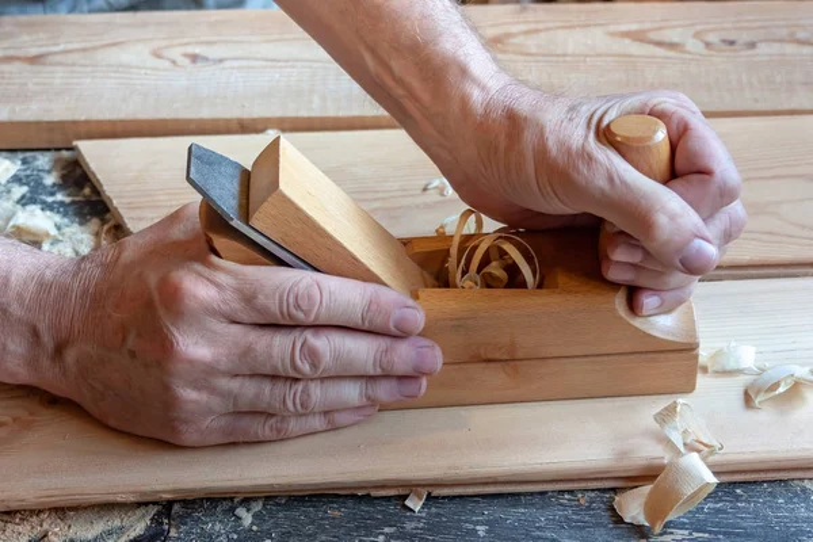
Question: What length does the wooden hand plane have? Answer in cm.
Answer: 23

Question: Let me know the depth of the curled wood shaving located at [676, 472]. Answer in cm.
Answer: 58

